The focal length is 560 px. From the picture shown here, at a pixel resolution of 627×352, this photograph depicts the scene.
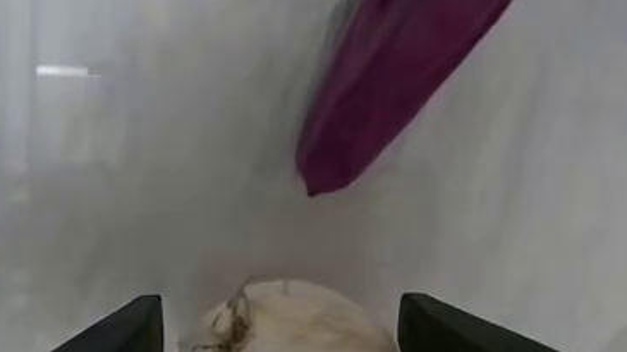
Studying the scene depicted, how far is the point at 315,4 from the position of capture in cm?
11.0

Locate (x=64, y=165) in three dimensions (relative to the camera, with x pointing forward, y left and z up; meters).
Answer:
(0.102, 0.048, 0.002)

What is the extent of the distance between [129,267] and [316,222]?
0.039 meters

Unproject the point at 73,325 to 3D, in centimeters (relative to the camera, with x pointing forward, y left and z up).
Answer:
(10.7, 4.9, -3.1)

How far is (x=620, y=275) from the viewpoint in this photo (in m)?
0.135

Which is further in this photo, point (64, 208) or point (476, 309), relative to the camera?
point (476, 309)

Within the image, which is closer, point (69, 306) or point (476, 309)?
point (69, 306)

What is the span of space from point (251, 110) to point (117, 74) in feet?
0.087

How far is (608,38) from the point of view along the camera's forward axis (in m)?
0.125

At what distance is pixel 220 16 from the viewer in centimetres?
10.6

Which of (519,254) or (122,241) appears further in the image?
(519,254)

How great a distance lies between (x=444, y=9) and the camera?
96 mm

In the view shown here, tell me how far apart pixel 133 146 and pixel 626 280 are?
11.4 cm

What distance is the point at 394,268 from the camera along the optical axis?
0.122 m

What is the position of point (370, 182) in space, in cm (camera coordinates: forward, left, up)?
(11.7, -1.1, -0.2)

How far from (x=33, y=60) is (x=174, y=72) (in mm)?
26

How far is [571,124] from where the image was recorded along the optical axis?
0.126 m

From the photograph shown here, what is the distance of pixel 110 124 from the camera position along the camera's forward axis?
0.103 metres

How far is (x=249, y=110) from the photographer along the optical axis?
110 mm

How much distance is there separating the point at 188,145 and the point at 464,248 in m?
0.063

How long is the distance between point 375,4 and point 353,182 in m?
0.036
